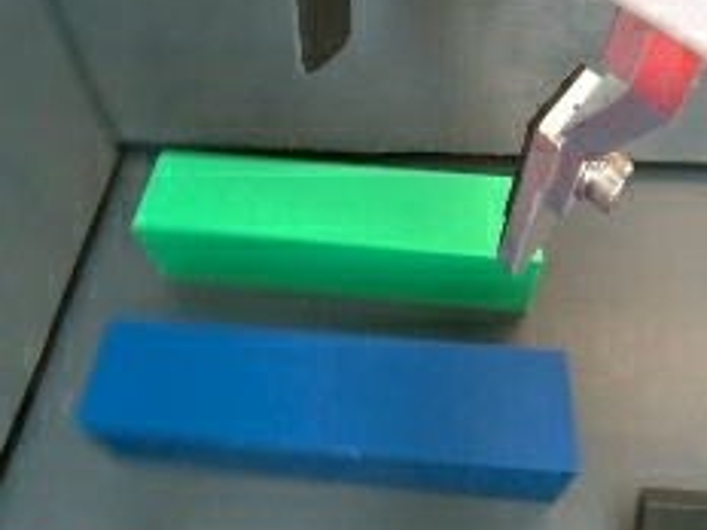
- What's the real length of the blue block, longest dimension?
A) 38.9 cm B) 10.0 cm C) 5.1 cm D) 19.8 cm
- D)
